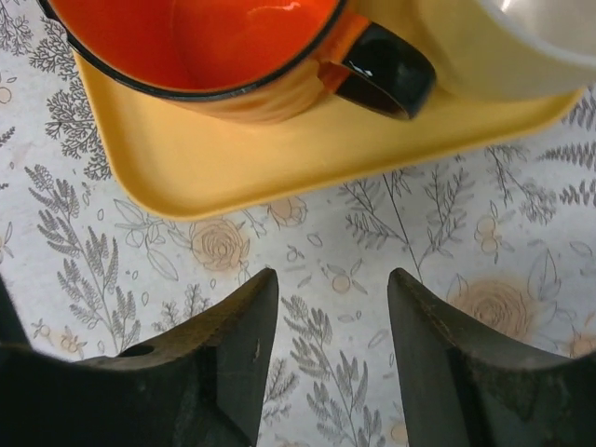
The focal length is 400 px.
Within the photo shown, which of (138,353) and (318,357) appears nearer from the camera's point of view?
(138,353)

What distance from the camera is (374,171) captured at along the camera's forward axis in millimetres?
181

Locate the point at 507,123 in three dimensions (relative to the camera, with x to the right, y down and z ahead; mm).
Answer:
(98, -47, 180)

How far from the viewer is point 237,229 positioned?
0.668ft

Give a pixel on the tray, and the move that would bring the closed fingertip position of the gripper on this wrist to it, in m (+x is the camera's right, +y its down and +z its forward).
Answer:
(215, 158), offset (-0.052, -0.051, 0.049)

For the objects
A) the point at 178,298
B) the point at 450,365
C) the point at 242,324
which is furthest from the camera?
the point at 178,298

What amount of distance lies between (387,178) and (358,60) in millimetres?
85

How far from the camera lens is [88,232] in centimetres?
21.2

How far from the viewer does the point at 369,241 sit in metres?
0.197

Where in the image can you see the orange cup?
(206,47)

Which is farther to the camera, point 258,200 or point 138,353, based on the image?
point 258,200

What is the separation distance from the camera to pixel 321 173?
19.3 centimetres

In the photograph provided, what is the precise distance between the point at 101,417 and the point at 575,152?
212 millimetres

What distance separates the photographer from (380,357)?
0.671 ft

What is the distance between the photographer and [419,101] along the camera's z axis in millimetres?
122

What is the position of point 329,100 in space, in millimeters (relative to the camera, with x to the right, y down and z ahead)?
(15, -57, 188)

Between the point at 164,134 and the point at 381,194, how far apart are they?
10.8cm

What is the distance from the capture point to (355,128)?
0.188 meters

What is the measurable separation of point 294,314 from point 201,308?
1.89 inches
